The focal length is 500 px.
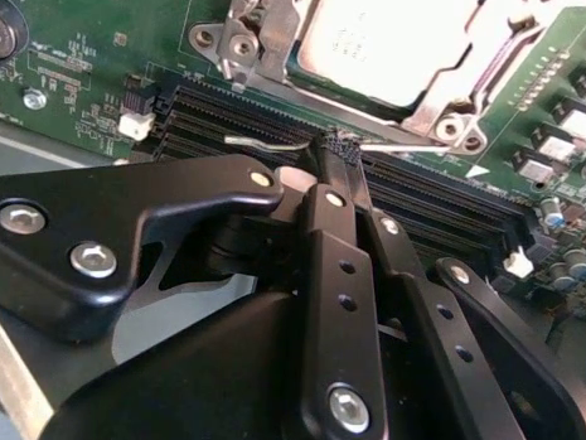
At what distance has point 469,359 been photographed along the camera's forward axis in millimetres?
87

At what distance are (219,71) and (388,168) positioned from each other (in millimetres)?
67

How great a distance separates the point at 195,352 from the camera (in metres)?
0.071

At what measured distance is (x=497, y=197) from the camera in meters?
0.182

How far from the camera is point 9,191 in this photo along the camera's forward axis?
0.076m

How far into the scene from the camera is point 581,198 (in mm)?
179

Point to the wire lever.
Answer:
(261, 141)

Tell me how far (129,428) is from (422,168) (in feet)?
0.468

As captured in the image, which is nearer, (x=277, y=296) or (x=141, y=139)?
(x=277, y=296)

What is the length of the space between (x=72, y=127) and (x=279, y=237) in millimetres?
113

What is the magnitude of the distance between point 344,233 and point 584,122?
9.4cm

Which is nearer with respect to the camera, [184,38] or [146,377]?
[146,377]

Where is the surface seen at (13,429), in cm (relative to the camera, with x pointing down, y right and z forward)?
(5.2, -7.0, 12.5)

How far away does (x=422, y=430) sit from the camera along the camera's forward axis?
0.077 m

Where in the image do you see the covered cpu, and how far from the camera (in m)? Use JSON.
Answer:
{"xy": [400, 14], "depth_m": 0.132}

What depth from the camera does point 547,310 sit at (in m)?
0.221

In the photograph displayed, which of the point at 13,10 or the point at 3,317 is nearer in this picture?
the point at 3,317

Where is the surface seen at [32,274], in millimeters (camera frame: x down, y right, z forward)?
(7, -35, 67)

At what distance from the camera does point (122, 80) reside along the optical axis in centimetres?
16.6
